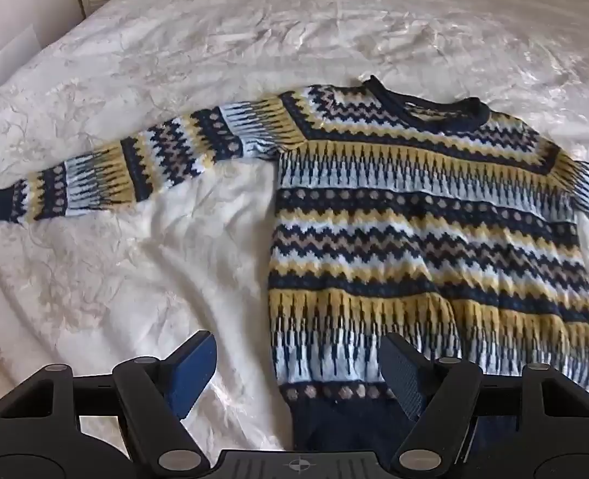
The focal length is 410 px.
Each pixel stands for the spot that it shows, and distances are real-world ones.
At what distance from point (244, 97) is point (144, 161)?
18.2cm

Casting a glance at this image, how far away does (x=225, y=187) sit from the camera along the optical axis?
0.47 m

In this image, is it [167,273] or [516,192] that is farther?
[516,192]

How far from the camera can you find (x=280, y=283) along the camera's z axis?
0.38 metres

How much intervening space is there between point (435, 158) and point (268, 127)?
22.4cm

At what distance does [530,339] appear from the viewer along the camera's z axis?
0.35 m

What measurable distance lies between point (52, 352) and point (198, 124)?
1.114ft

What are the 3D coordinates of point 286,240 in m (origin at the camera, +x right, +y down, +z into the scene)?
(-0.008, 0.001, 0.414)

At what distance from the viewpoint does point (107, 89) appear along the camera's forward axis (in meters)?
0.58

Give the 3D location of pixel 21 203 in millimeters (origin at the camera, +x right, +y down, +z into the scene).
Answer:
(-342, -47, 418)

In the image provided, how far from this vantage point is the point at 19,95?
1.769ft

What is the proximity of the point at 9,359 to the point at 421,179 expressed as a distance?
50.6 centimetres

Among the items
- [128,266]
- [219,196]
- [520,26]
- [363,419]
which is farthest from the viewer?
[520,26]

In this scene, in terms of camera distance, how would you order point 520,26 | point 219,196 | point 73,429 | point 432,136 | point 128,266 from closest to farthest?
point 73,429
point 128,266
point 219,196
point 432,136
point 520,26

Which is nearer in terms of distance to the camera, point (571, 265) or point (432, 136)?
point (571, 265)

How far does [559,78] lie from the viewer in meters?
0.67

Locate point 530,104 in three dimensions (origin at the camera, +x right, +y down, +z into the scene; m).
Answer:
(0.414, -0.241, 0.593)

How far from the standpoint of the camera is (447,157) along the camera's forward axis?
50.0 cm

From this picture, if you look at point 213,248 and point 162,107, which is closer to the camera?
point 213,248

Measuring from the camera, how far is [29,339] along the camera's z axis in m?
0.33

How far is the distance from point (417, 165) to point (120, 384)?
0.47 metres

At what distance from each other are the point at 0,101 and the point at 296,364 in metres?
0.64

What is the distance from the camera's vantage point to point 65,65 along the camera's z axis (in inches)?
23.97
